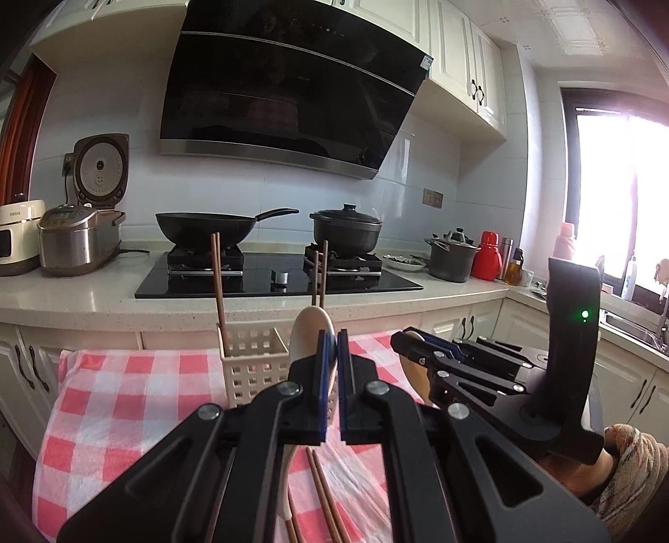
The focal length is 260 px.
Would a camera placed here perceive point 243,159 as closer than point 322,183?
Yes

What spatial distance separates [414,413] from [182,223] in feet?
2.11

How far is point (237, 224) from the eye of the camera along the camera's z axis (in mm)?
612

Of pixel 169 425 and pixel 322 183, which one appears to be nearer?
pixel 169 425

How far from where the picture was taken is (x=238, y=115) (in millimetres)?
704

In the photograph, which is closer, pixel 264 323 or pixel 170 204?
pixel 264 323

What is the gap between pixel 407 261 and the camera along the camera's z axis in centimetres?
109.6

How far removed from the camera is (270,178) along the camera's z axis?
3.215 feet

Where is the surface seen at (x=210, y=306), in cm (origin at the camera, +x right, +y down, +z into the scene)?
(-23.6, 6.1, 45.7)

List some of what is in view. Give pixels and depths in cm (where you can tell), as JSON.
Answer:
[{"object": "wok", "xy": [200, 228], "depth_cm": 56.5}, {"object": "red flask", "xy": [487, 255], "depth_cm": 108.6}, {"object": "cream spoon", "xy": [312, 329]}, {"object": "black pot", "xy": [347, 229], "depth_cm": 77.8}, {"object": "white perforated basket", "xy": [251, 364], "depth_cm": 24.3}]

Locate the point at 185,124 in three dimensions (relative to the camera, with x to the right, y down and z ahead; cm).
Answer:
(-49.3, -50.1, 64.5)

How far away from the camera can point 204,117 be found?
660 millimetres

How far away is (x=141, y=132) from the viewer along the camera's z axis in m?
0.67

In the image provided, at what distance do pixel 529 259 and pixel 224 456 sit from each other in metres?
1.69

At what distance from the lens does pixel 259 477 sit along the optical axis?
4.2cm

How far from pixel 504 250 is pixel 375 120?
2.983 feet

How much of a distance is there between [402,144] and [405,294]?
0.93 m

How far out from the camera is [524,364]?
138mm
